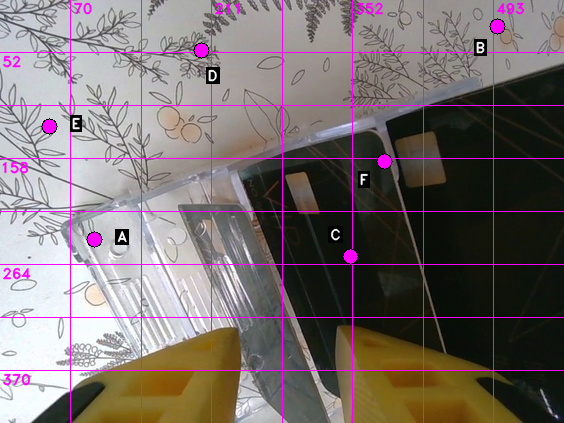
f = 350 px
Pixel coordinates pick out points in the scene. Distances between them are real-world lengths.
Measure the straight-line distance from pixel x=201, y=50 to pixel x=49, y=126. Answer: About 0.065 m apart.
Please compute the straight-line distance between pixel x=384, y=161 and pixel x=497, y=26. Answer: 0.181 m
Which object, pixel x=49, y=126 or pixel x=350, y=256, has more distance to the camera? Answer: Pixel x=49, y=126 lies farther out.
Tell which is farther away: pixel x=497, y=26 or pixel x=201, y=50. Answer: pixel x=497, y=26
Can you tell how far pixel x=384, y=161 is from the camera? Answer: Looks like 0.062 m.
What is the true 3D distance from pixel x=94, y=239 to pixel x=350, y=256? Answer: It's about 0.107 m.
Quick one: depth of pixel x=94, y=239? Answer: It's about 0.136 m away.
